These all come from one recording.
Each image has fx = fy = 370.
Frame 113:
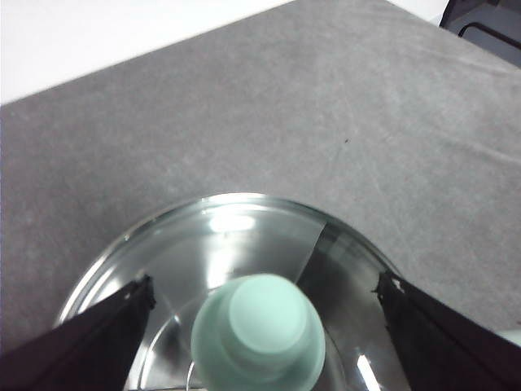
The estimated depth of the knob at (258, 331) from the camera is 12.0 cm.
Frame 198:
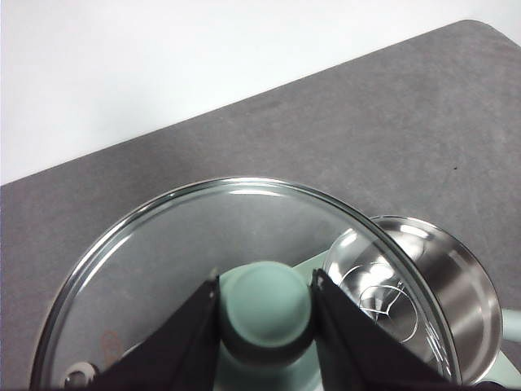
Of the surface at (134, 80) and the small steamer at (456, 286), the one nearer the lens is the small steamer at (456, 286).
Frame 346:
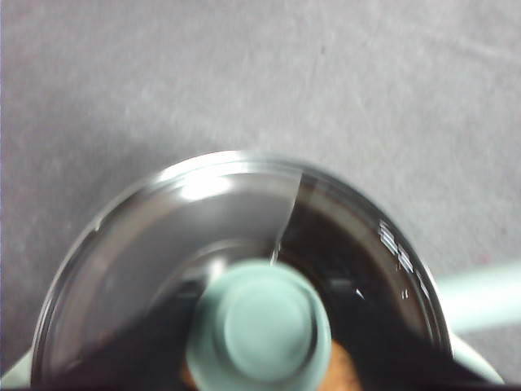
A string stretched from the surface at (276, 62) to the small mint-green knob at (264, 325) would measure 33.3 cm.
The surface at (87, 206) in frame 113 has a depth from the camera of 35.2 cm.
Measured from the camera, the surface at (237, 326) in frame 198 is 10.4 cm away.
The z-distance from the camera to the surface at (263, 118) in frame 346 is 36.0 cm.
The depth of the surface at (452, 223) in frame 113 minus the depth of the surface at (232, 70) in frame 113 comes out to -12.0 cm.
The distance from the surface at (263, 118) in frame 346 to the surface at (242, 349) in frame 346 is 28.0 cm.
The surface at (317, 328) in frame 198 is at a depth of 10.9 cm.
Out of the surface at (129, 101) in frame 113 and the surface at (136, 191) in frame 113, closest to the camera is the surface at (136, 191) in frame 113.
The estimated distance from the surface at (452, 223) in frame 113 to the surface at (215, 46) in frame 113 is 39.6 cm.
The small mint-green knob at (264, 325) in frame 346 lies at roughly 10.9 cm from the camera.
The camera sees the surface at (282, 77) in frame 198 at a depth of 65.5 cm.
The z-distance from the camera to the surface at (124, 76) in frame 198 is 48.6 cm.
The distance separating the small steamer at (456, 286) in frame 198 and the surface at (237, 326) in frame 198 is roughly 30.7 cm.
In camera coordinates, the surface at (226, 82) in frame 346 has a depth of 37.2 cm.
